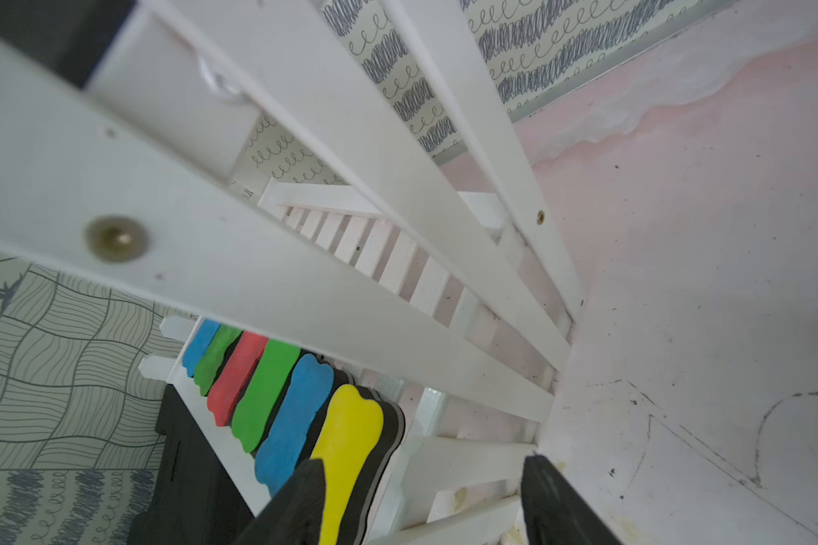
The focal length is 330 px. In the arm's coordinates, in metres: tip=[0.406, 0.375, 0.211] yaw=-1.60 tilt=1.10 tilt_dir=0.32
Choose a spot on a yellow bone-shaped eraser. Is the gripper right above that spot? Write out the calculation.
Yellow bone-shaped eraser: at (352, 446)
Spot straight below the gripper: (572, 485)
Error right in the picture ~ -0.065 m
Error up in the picture ~ 0.013 m
Picture right, in the arm's axes = (cos(yaw), sin(yaw)) = (cos(-1.60), sin(-1.60)) = (-0.029, -1.000)
Picture up, in the arm's axes = (-sin(yaw), cos(yaw)) = (1.000, -0.029)
Move = error right * picture right + error up * picture up = -0.065 * (-0.029, -1.000) + 0.013 * (1.000, -0.029) = (0.015, 0.065) m
Goal = tip + move = (0.406, 0.375) + (0.015, 0.065) = (0.421, 0.440) m
Length of the move = sqrt(0.015**2 + 0.065**2) = 0.067 m
Lined up (within 0.02 m)? 0.067 >= 0.02, so no
